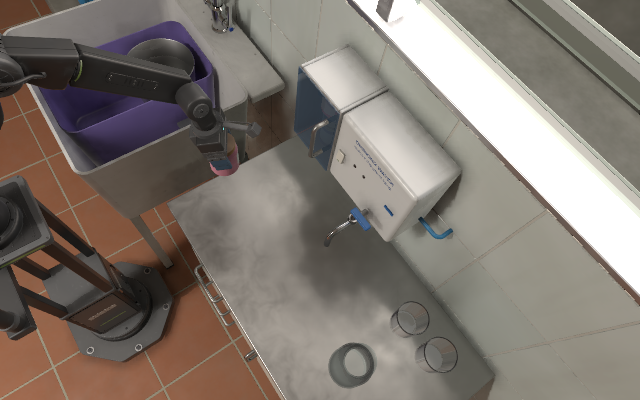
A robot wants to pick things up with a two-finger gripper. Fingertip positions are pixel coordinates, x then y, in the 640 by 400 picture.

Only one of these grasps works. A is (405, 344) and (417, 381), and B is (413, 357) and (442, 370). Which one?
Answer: B

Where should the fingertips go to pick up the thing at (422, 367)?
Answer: [[417, 341], [433, 378]]

